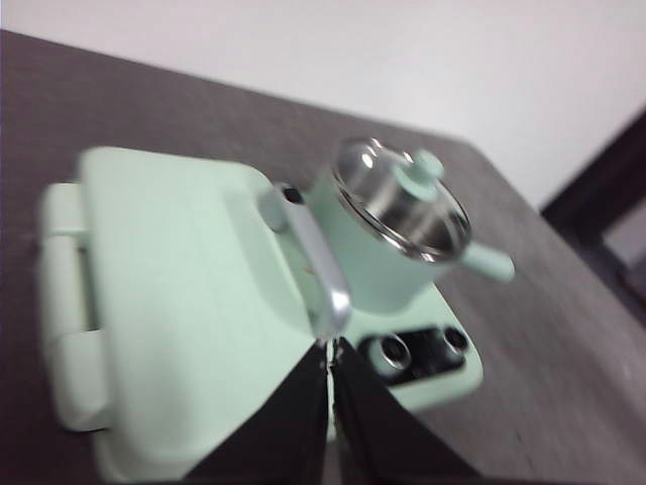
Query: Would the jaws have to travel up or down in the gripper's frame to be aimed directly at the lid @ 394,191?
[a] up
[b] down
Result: b
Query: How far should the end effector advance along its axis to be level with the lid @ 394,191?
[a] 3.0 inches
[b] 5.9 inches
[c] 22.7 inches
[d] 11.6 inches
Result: d
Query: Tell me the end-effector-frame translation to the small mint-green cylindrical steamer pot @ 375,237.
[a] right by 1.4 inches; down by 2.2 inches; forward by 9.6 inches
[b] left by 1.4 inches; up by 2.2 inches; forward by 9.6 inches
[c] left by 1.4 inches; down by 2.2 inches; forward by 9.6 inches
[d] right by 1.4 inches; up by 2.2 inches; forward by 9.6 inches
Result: a
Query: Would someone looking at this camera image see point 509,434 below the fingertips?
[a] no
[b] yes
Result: b
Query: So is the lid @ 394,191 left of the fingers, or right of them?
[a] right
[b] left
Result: a
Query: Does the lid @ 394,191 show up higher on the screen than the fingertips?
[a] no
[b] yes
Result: b
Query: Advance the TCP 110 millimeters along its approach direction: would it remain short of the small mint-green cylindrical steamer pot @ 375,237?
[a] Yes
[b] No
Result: a
